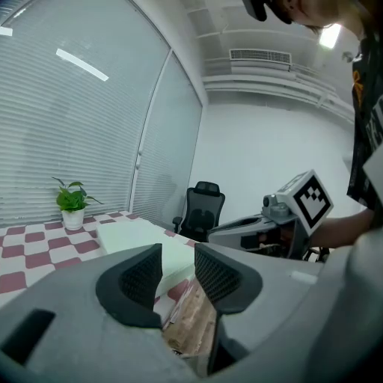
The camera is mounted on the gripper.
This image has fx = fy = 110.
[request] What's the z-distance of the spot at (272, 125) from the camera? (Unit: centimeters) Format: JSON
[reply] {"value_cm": 158.0}
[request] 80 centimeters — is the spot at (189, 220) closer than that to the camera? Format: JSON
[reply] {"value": false}
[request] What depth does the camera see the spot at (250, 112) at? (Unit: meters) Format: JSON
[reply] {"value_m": 1.659}
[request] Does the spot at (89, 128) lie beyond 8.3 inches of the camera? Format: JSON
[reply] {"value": true}
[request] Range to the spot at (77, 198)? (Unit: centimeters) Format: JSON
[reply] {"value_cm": 33.9}
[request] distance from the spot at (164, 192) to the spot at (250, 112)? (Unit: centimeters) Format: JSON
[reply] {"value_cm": 202.3}
